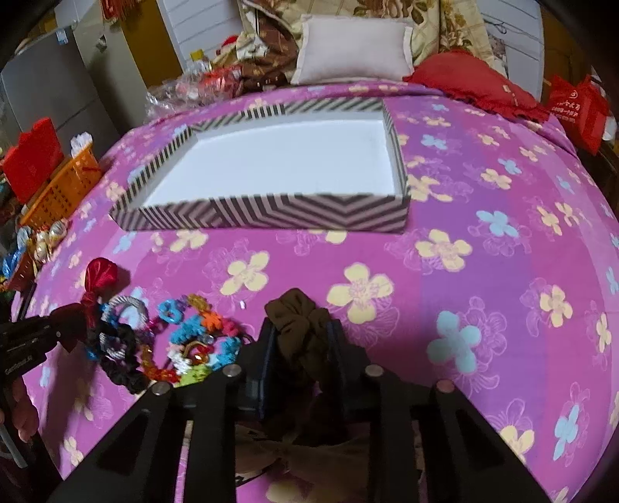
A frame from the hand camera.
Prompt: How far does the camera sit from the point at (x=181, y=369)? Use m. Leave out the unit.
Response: 0.122

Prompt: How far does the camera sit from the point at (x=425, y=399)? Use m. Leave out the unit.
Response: 0.062

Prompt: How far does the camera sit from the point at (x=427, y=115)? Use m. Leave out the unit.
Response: 0.291

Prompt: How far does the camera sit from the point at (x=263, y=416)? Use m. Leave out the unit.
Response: 0.063

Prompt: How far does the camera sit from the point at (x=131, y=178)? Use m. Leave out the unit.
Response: 0.346

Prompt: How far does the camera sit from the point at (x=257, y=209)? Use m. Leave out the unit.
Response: 0.174

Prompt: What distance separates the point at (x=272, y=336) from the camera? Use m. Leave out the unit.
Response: 0.100

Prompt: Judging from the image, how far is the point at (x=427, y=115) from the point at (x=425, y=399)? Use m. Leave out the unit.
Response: 0.408

